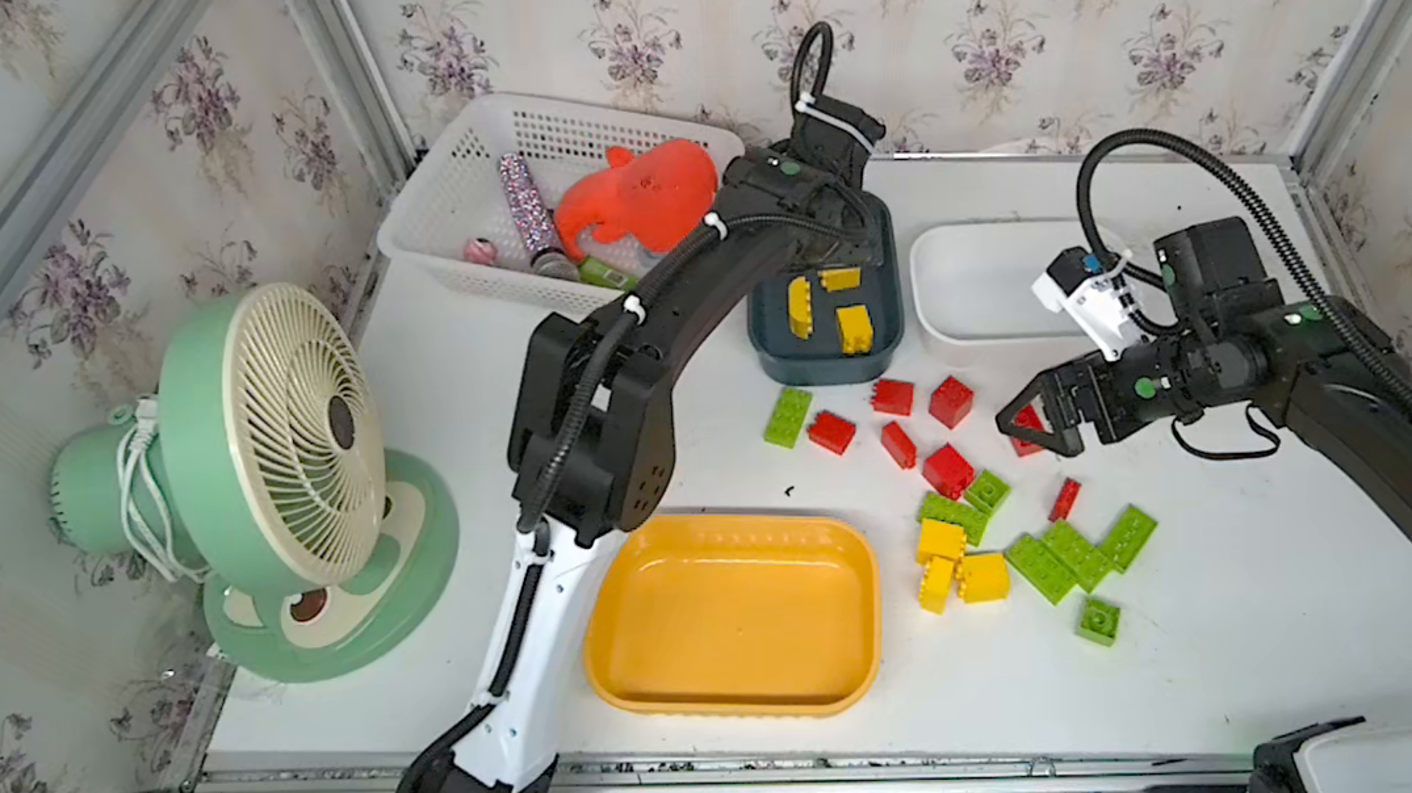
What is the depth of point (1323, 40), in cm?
117.3
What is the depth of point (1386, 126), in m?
1.166
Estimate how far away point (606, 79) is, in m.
1.208
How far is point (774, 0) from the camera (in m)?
1.147
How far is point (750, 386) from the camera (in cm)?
102.0
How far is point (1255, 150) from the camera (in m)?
1.296
